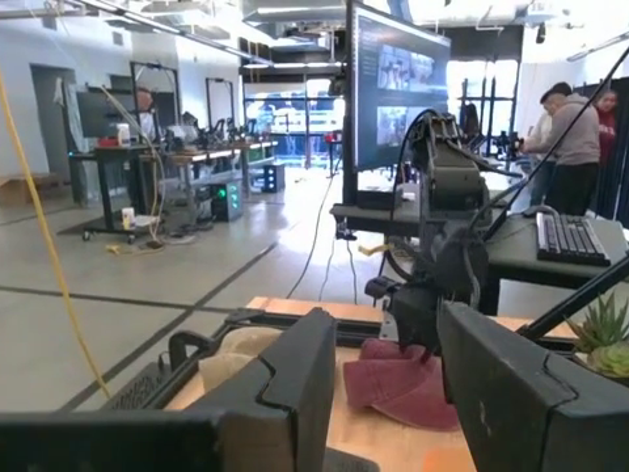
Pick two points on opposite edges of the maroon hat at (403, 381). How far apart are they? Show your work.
Physical size ~ 9.9 cm
Opposite edges: (397, 419), (409, 348)
Size in the image = sqrt((409 - 397)**2 + (419 - 348)**2) = 72 px
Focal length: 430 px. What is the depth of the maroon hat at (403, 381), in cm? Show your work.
Distance from the camera = focal length * physical size / size in the image = 430 * 9.9 / 72 = 59.1 cm
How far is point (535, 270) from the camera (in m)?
1.00
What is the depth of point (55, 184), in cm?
550.9
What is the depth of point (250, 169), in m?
6.09
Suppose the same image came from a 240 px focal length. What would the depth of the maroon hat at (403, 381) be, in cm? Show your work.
Distance from the camera = focal length * physical size / size in the image = 240 * 9.9 / 72 = 33.0 cm
